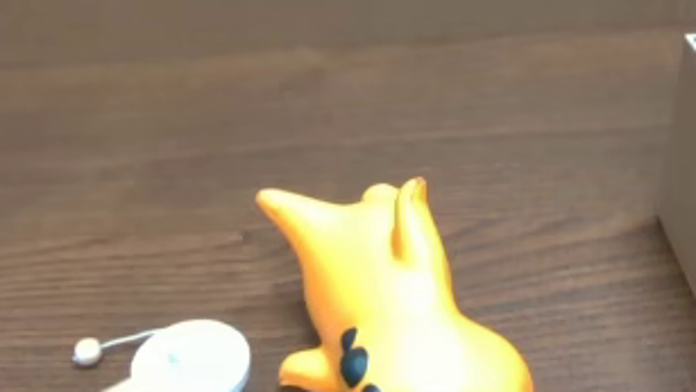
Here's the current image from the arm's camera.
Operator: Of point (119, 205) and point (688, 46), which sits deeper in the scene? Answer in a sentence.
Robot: Between point (119, 205) and point (688, 46), the more distant from the lens is point (119, 205).
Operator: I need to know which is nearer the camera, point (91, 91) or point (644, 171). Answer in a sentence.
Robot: In this photo, of point (91, 91) and point (644, 171), the one closer to the camera is point (644, 171).
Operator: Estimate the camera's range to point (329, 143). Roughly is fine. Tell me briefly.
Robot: Point (329, 143) lies at roughly 480 mm from the camera.
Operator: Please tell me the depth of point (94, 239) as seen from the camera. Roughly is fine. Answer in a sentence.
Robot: The distance between the camera and point (94, 239) comes out to 415 mm.
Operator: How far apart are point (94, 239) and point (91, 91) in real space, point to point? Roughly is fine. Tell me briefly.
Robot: The Euclidean distance from point (94, 239) to point (91, 91) measures 204 mm.
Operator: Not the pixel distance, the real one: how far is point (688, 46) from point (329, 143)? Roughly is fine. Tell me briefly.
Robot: From point (688, 46) to point (329, 143) it is 228 mm.
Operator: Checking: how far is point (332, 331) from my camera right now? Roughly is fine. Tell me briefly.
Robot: Measured from the camera, point (332, 331) is 287 mm away.
